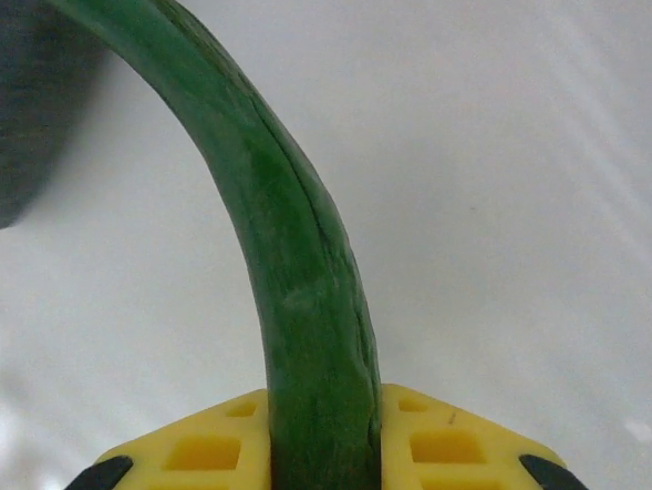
(1) I need to know which is nearer the camera, the spot at (622, 477) or the spot at (317, 236).
Solution: The spot at (317, 236).
(2) Could you estimate how far the dark green toy cucumber @ (298, 256) is from the camera? Say it as you would aloud.
Solution: Six centimetres.
(3) Can you tell how far the spot at (105, 133) is from the camera? Say it as you would aloud.
Solution: Thirteen centimetres.
(4) Report the depth value at the spot at (376, 104). Say it as you would aloud.
Solution: Eleven centimetres.
(5) Range to the spot at (205, 69)? Say it as you would aloud.
Solution: Six centimetres.
(6) Work out how far the spot at (527, 347) is from the camera's viewpoint. Say it as you would aloud.
Solution: Twelve centimetres.
